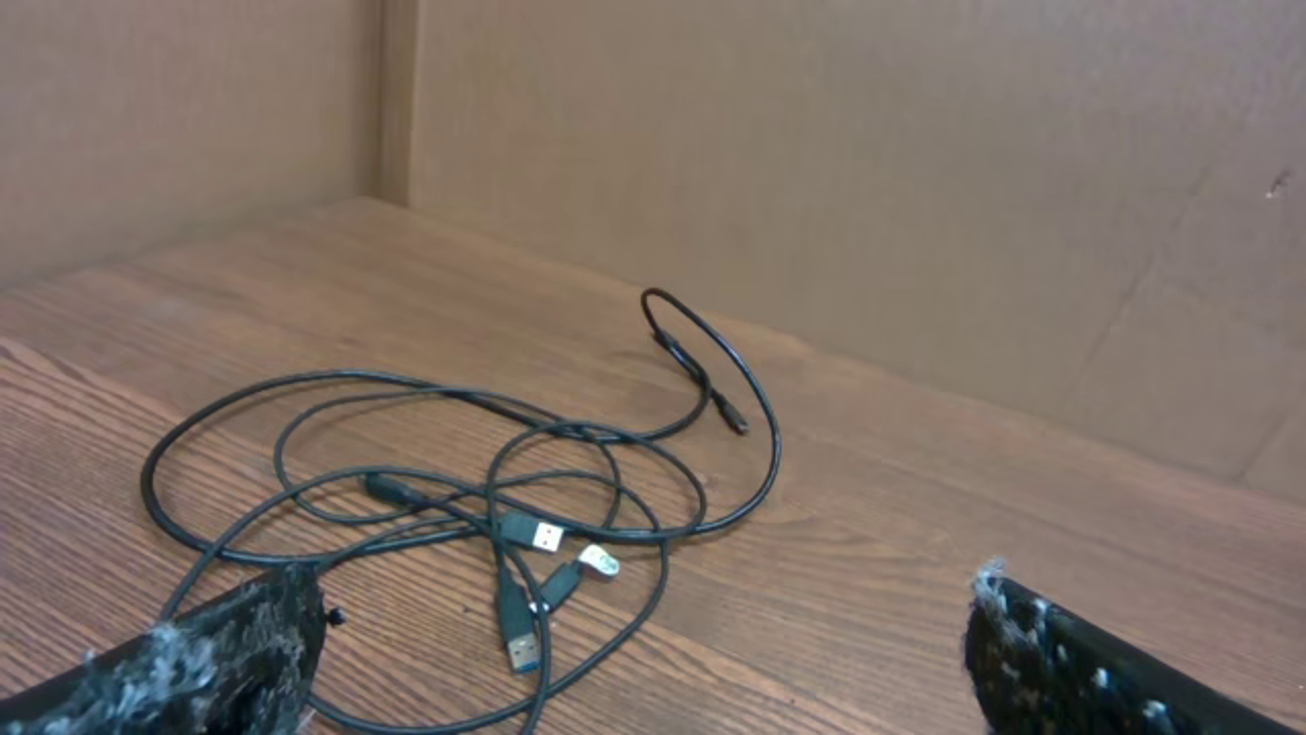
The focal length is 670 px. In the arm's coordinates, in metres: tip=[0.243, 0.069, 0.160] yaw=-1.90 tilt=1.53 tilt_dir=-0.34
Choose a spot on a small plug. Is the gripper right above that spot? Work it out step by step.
Small plug: at (527, 531)
Spot straight below the gripper: below the picture
Gap right in the picture: about -0.030 m
Gap up in the picture: about 0.183 m
Picture right, in the arm's axes = (cos(yaw), sin(yaw)) = (cos(-1.90), sin(-1.90)) = (-0.323, -0.946)
Picture up, in the arm's axes = (-sin(yaw), cos(yaw)) = (0.946, -0.323)
Move = gap right * picture right + gap up * picture up = -0.030 * (-0.323, -0.946) + 0.183 * (0.946, -0.323) = (0.183, -0.031) m
Goal = tip + move = (0.243, 0.069) + (0.183, -0.031) = (0.426, 0.038) m
Length of the move = sqrt(0.183^2 + (-0.031)^2) = 0.186 m
Lined up (within 0.02 m)? 0.186 >= 0.02, so no
